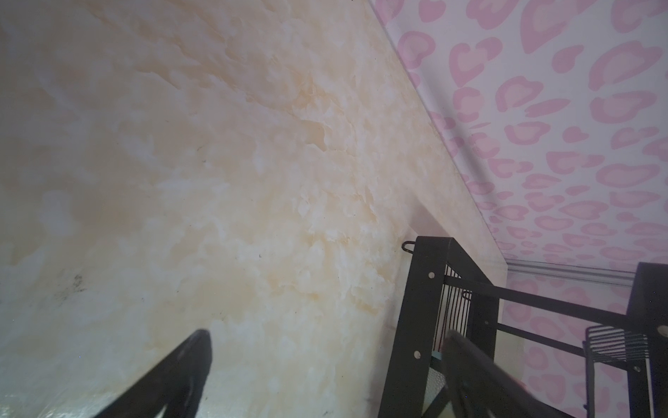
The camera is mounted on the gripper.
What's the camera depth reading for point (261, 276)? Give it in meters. 0.221 m.
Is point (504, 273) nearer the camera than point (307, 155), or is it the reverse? Point (307, 155).
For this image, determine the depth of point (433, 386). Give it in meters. 0.290 m.
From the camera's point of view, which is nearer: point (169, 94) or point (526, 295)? Point (169, 94).
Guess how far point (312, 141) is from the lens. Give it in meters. 0.266 m.
